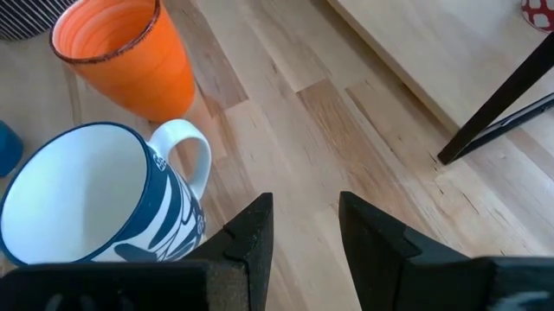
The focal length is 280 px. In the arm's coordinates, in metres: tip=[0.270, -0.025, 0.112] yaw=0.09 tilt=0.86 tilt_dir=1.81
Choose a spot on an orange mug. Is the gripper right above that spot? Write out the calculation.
Orange mug: at (114, 37)
Going straight down, the gripper lands at: (322, 254)
Gap right in the picture ≈ -0.173 m
Gap up in the picture ≈ 0.180 m
Picture right, in the arm's axes = (cos(yaw), sin(yaw)) = (cos(0.09), sin(0.09)) = (0.996, 0.090)
Picture up, in the arm's axes = (-sin(yaw), cos(yaw)) = (-0.090, 0.996)
Move = gap right * picture right + gap up * picture up = -0.173 * (0.996, 0.090) + 0.180 * (-0.090, 0.996) = (-0.189, 0.164) m
New position = tip + move = (0.270, -0.025) + (-0.189, 0.164) = (0.081, 0.139) m
Distance to move = sqrt((-0.189)^2 + 0.164^2) = 0.250 m
Lined up (within 0.02 m)? 0.250 >= 0.02, so no
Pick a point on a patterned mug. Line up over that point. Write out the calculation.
Patterned mug: at (100, 206)
Going straight down, the gripper lands at: (322, 254)
Gap right in the picture ≈ -0.137 m
Gap up in the picture ≈ 0.020 m
Picture right, in the arm's axes = (cos(yaw), sin(yaw)) = (cos(0.09), sin(0.09)) = (0.996, 0.090)
Picture up, in the arm's axes = (-sin(yaw), cos(yaw)) = (-0.090, 0.996)
Move = gap right * picture right + gap up * picture up = -0.137 * (0.996, 0.090) + 0.020 * (-0.090, 0.996) = (-0.138, 0.008) m
New position = tip + move = (0.270, -0.025) + (-0.138, 0.008) = (0.132, -0.017) m
Distance to move = sqrt((-0.138)^2 + 0.008^2) = 0.138 m
Already lined up (within 0.02 m)? 0.138 >= 0.02, so no
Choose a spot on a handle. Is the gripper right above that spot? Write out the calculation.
Handle: at (176, 130)
Going straight down, the gripper lands at: (322, 254)
Gap right in the picture ≈ -0.080 m
Gap up in the picture ≈ 0.058 m
Picture right, in the arm's axes = (cos(yaw), sin(yaw)) = (cos(0.09), sin(0.09)) = (0.996, 0.090)
Picture up, in the arm's axes = (-sin(yaw), cos(yaw)) = (-0.090, 0.996)
Move = gap right * picture right + gap up * picture up = -0.080 * (0.996, 0.090) + 0.058 * (-0.090, 0.996) = (-0.085, 0.051) m
New position = tip + move = (0.270, -0.025) + (-0.085, 0.051) = (0.185, 0.026) m
Distance to move = sqrt((-0.085)^2 + 0.051^2) = 0.099 m
Lined up (within 0.02 m)? 0.099 >= 0.02, so no
